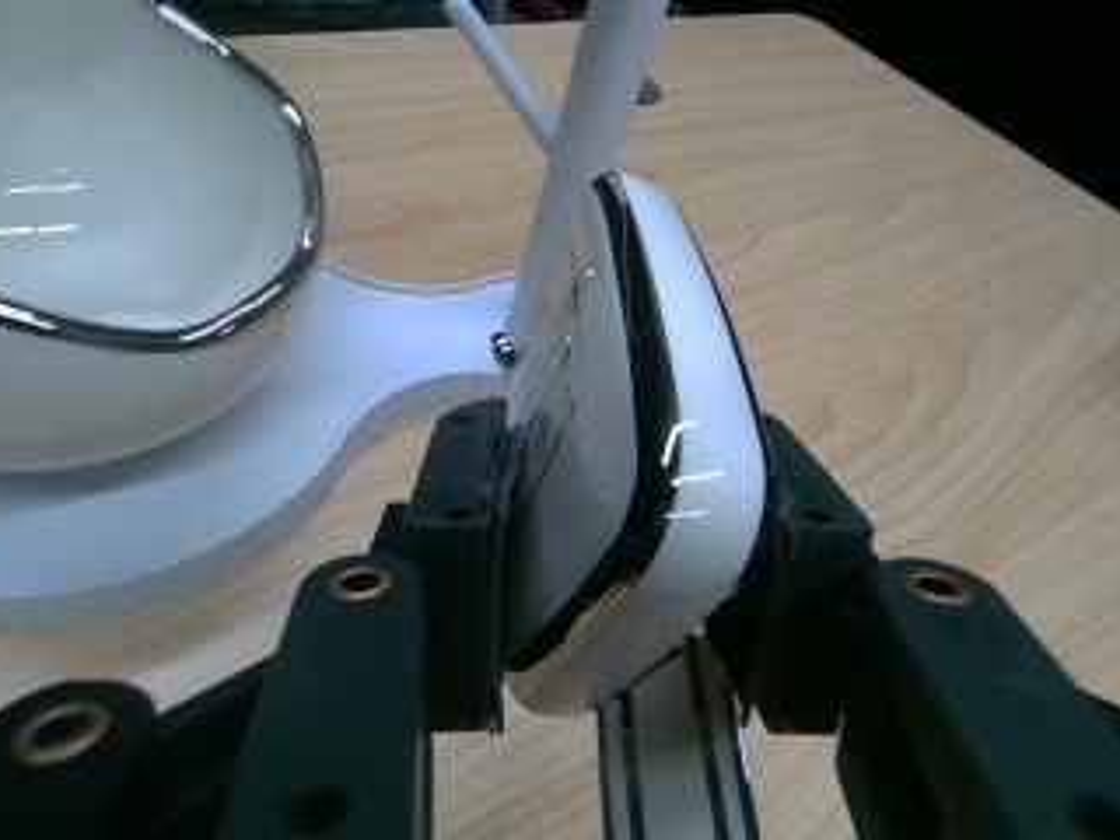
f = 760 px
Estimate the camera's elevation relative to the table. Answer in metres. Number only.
0.195

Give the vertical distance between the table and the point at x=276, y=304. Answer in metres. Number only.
0.067

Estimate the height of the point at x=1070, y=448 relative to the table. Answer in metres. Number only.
0.000

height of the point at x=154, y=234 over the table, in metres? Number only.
0.039

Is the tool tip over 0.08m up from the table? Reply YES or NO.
YES.

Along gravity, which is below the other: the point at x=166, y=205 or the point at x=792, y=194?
point at x=792, y=194

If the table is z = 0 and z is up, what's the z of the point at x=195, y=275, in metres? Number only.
0.028

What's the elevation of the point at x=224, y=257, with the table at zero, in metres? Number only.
0.034

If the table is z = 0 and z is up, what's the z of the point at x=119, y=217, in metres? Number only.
0.044

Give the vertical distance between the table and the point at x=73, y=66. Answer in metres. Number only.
0.081

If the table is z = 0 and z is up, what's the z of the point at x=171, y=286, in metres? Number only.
0.025

